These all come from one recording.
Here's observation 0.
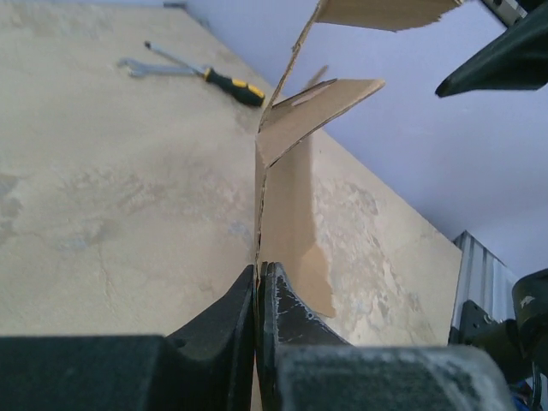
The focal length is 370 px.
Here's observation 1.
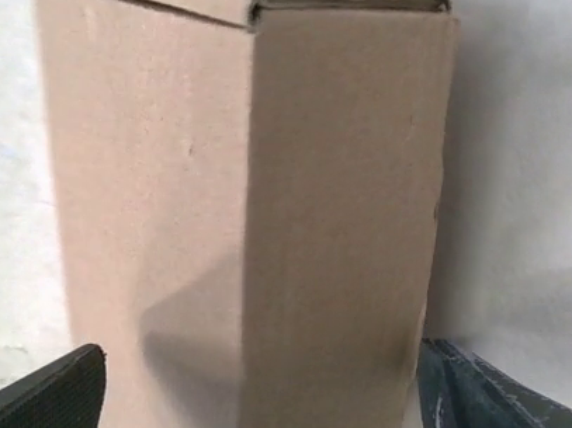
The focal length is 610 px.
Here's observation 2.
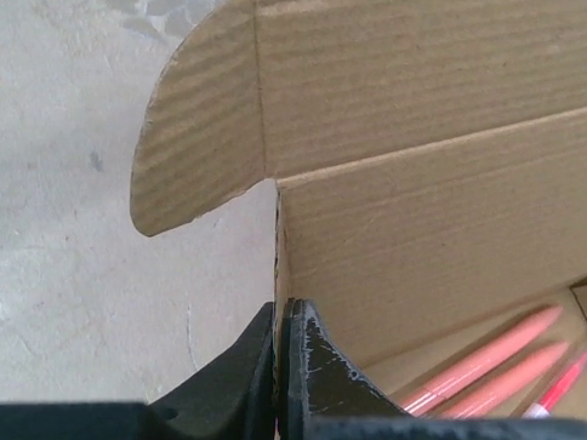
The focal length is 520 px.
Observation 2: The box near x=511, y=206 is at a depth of 17.6 centimeters.
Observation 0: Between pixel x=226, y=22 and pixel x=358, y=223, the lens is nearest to pixel x=358, y=223.
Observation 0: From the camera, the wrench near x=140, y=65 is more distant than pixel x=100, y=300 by 23.5 centimeters.
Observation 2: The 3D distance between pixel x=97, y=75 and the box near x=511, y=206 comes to 20.6 centimeters.
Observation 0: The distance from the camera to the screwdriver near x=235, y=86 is 57.9 centimeters.
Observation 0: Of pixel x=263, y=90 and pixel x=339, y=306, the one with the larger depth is pixel x=263, y=90.
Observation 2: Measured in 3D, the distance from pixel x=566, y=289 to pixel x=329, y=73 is 22.6 centimeters.
